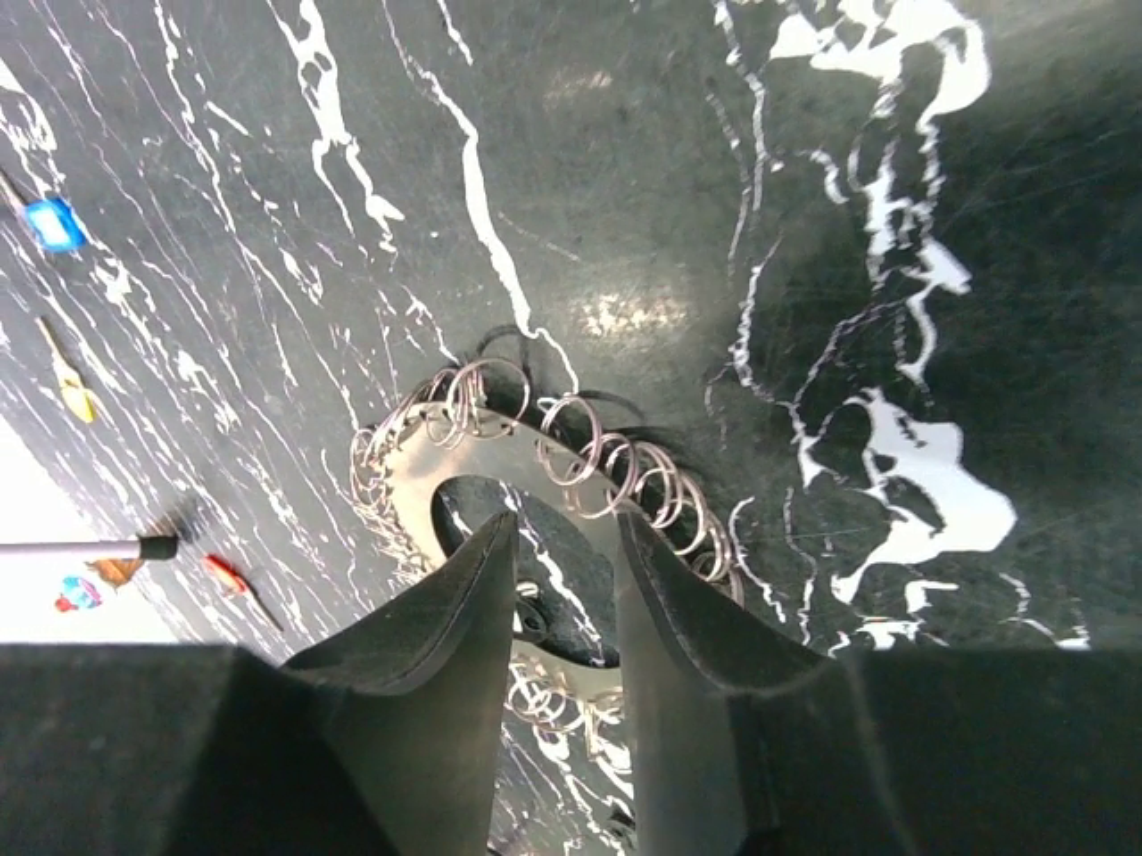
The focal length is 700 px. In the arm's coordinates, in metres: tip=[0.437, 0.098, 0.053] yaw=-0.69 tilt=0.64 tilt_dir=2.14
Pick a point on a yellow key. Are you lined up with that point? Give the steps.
Yellow key: pixel (72, 382)
Where the gripper would land if it went straight down: (648, 444)
Offset right in the image: about -0.421 m
Offset up in the image: about -0.150 m (as if seen from straight overhead; perspective puts the point's pixel above the landing spot)
Image right, in the arm's axes = (cos(yaw), sin(yaw)) = (cos(-0.69), sin(-0.69)) = (0.771, -0.637)
Image up, in the arm's axes = (-sin(yaw), cos(yaw)) = (0.637, 0.771)
Move = offset right * image right + offset up * image up = -0.421 * (0.771, -0.637) + (-0.150) * (0.637, 0.771) = (-0.420, 0.153) m
New position = tip + move = (0.437, 0.098) + (-0.420, 0.153) = (0.017, 0.251) m
Length of the move = sqrt((-0.420)^2 + 0.153^2) = 0.447 m
Lined up (within 0.02 m)? 0.447 >= 0.02, so no
